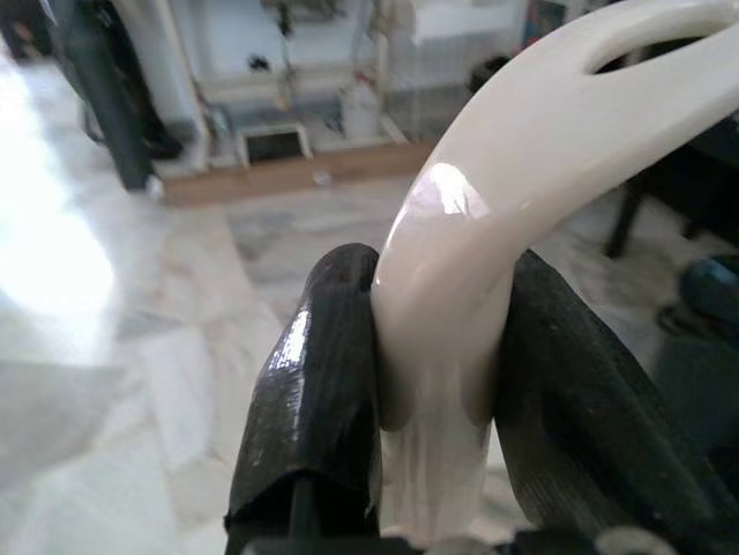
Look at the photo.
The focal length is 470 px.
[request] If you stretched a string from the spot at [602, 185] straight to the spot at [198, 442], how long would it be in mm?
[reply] Approximately 921 mm.
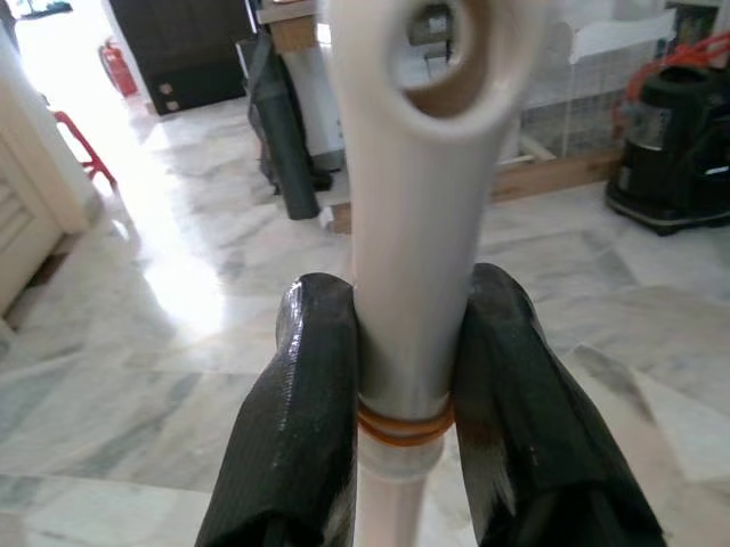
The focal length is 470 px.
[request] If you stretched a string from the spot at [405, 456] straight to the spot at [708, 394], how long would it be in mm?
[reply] Approximately 1073 mm.
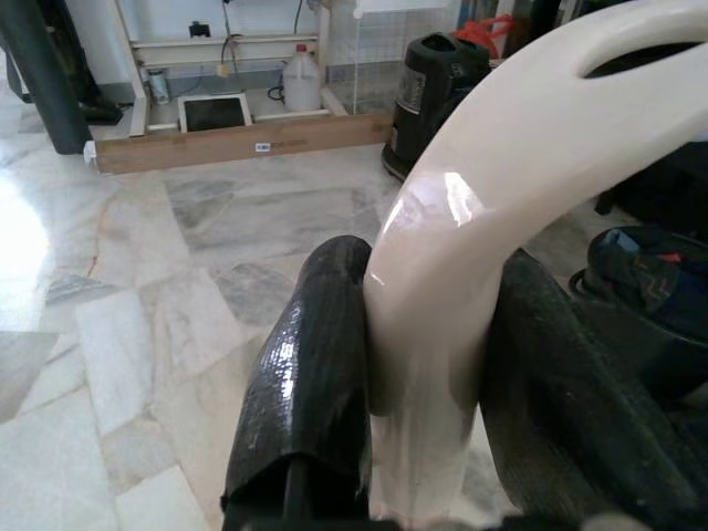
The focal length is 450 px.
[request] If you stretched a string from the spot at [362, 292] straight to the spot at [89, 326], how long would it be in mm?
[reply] Approximately 1083 mm.
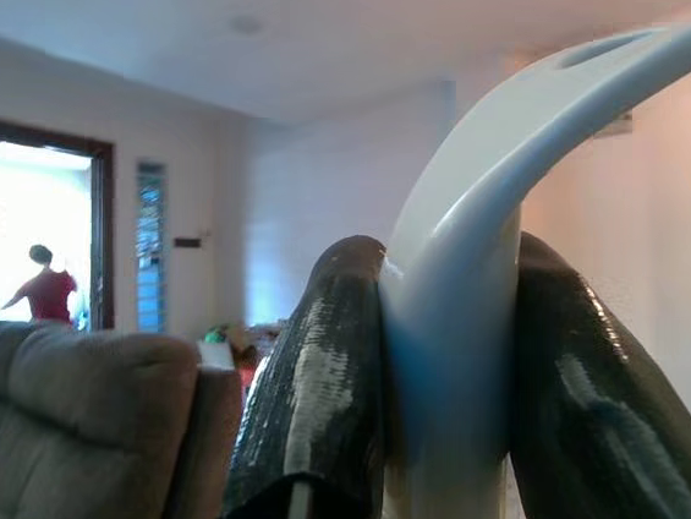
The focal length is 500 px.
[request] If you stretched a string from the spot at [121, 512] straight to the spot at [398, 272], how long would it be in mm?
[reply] Approximately 974 mm.
